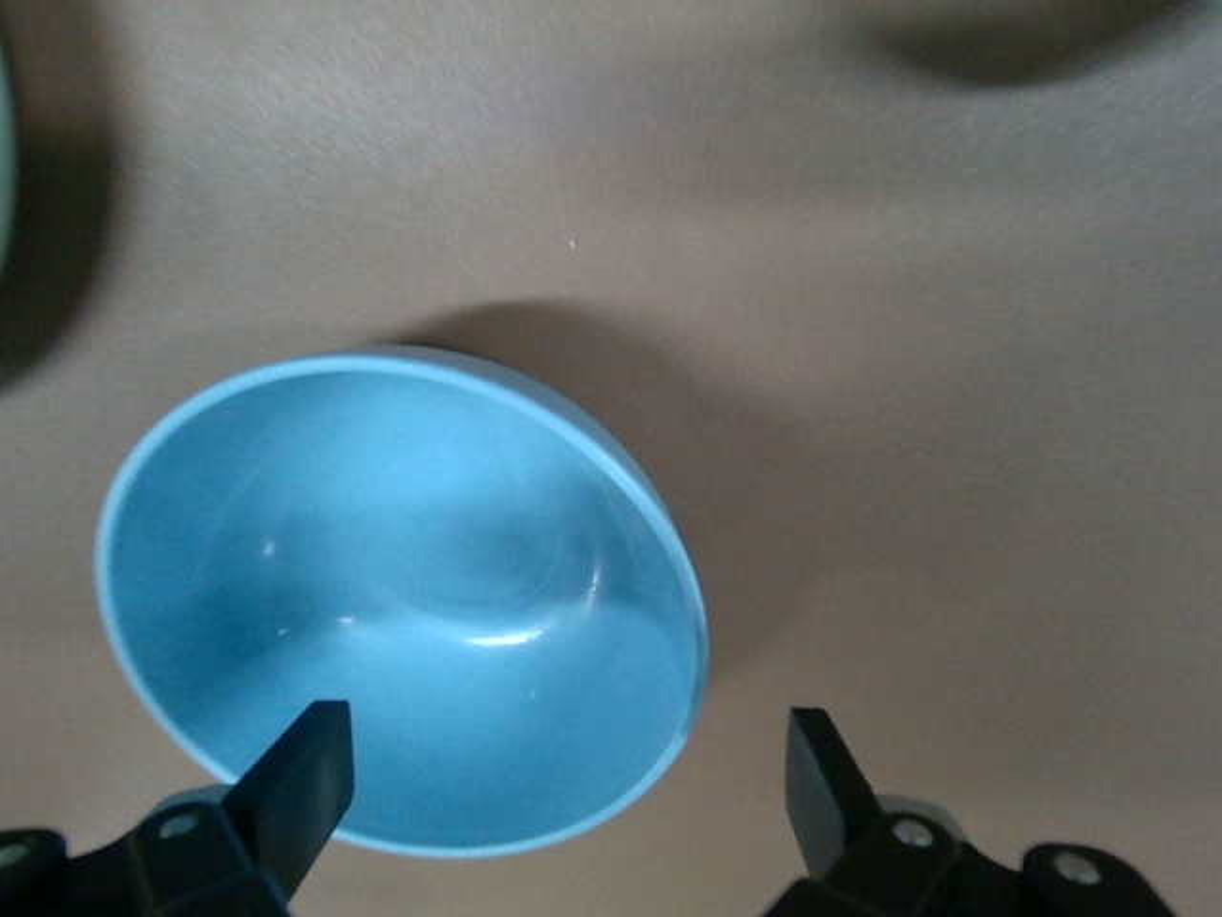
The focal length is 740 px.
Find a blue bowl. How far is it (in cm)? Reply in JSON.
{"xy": [382, 593], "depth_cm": 21.0}
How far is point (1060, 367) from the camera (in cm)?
18.3
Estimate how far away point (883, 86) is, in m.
0.16
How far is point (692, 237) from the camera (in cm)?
17.4
